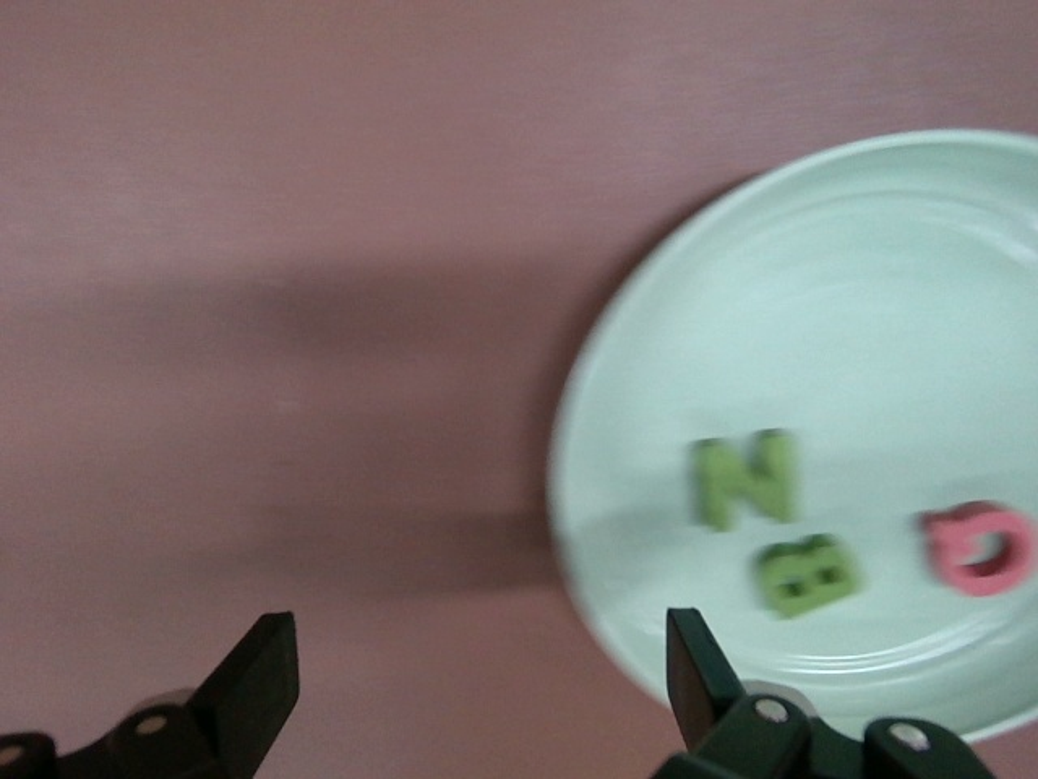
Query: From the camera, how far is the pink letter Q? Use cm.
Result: approximately 20.8 centimetres
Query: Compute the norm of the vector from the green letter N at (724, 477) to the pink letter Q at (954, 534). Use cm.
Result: approximately 8.1 centimetres
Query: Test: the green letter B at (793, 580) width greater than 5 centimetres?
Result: no
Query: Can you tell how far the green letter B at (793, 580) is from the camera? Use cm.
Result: approximately 21.7 centimetres
